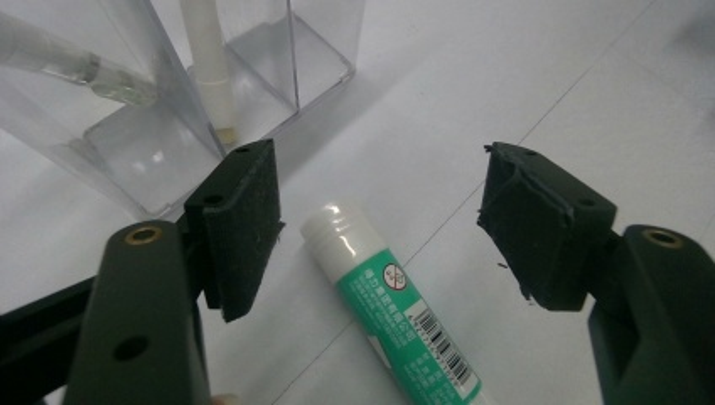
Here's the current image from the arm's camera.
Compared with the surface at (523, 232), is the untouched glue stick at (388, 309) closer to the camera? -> Nope
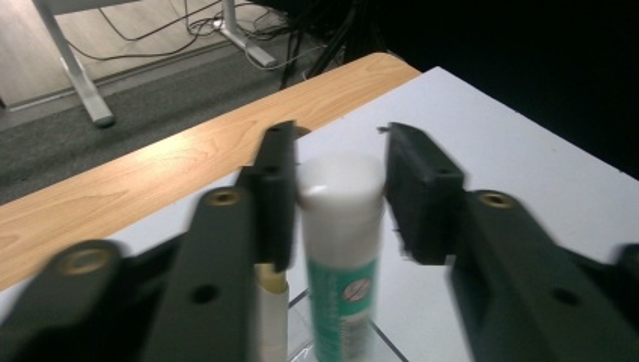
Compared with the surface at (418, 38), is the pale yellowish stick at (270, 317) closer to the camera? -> Yep
